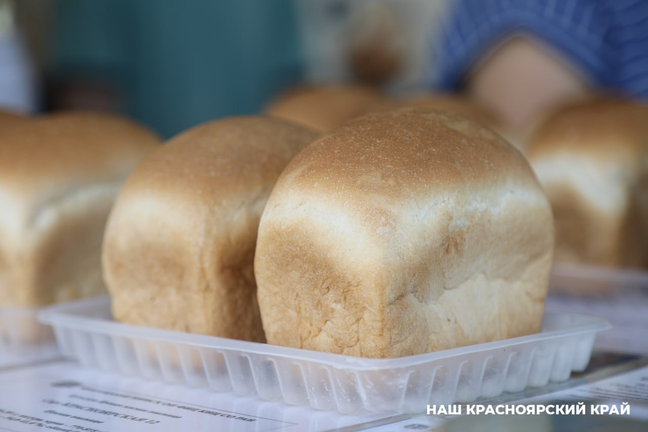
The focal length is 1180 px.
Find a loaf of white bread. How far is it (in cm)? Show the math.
Position in the image: (405, 238)
Edges: (254, 264), (550, 214)
Span in the image = √((550 − 254)² + (264 − 214)²) = 300 px
Actual span ≈ 13.5 cm
Distance = focal length × actual span / span in the image = 1180 × 13.5 / 300 = 53.1 cm
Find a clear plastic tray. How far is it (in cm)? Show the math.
Position in the image: (323, 367)
Edges: (63, 352), (583, 367)
Span in the image = √((583 − 63)² + (367 − 352)²) = 520 px
Actual span ≈ 23.9 cm
Distance = focal length × actual span / span in the image = 1180 × 23.9 / 520 = 54.2 cm
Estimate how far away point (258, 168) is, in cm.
59.0
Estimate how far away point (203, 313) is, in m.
0.578
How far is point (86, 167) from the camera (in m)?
0.685
